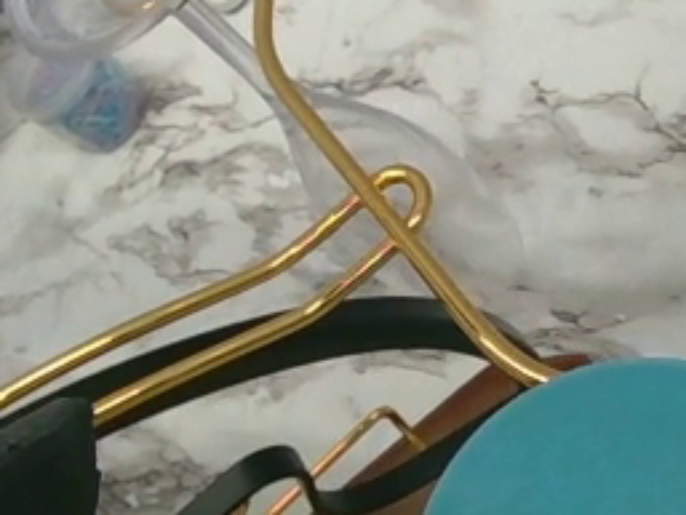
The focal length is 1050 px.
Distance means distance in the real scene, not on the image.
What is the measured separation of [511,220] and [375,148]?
0.294 feet

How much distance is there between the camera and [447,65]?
21.37 inches

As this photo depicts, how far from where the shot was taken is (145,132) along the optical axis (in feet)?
2.07

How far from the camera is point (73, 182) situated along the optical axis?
644 millimetres

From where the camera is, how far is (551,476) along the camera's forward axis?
0.543ft

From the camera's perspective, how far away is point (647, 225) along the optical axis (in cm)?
45.8

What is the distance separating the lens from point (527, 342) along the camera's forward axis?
18.23 inches

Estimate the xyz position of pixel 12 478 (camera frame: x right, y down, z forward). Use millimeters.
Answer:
(-37, 25, 124)

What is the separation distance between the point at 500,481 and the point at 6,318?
20.07 inches

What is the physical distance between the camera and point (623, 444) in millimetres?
161

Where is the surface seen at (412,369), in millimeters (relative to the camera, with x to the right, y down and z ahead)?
(33, 52, 488)

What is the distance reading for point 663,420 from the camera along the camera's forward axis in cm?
16.0

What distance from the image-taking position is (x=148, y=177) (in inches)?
24.25

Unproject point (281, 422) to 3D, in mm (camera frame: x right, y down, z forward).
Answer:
(-29, 80, 513)
